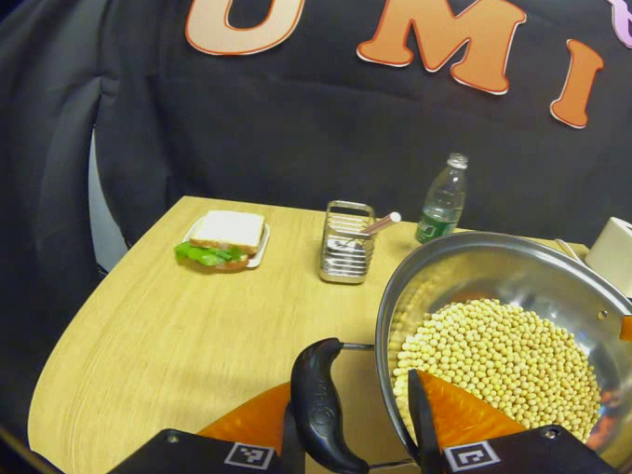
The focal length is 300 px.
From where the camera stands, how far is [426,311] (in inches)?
8.83

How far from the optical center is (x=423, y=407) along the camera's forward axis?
0.095m

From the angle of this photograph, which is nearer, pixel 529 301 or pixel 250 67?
pixel 529 301

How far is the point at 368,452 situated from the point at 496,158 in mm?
713

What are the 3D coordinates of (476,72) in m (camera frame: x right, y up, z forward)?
(0.330, 0.408, 0.481)

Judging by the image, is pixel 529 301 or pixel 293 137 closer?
pixel 529 301

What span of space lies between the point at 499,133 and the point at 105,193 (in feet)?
3.173

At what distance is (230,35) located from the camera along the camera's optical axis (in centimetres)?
47.2

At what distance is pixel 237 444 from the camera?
73 mm

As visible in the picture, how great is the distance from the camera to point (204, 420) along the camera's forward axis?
0.722 ft

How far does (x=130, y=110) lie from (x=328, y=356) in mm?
746

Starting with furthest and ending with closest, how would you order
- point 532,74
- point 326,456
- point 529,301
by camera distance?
point 532,74 → point 529,301 → point 326,456

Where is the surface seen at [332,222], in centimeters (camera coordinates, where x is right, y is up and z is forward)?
(2.4, 2.5, 43.2)

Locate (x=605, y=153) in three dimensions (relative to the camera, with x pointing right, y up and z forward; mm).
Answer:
(835, 284, 525)

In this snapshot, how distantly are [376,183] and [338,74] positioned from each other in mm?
302

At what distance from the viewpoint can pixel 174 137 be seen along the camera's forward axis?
63.9cm

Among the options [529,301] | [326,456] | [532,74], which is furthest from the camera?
[532,74]

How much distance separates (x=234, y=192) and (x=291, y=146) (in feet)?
0.657

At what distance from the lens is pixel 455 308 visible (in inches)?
9.18

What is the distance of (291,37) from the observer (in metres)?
0.480

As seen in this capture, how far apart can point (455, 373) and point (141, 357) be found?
0.310 metres

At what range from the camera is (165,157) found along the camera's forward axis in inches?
26.70

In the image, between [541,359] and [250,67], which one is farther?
[250,67]
